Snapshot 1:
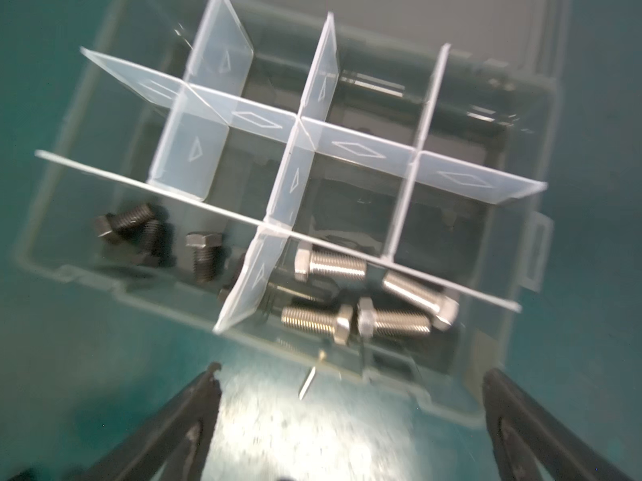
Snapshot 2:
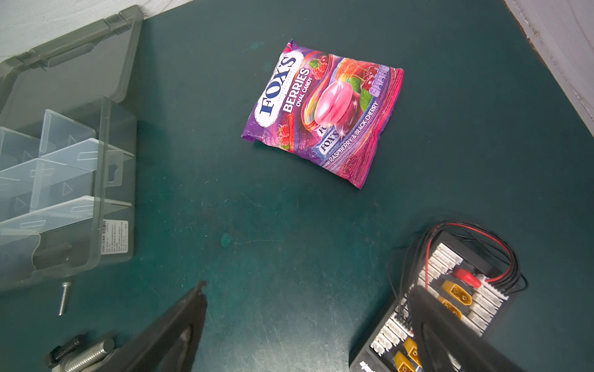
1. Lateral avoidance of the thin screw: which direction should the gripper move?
Right.
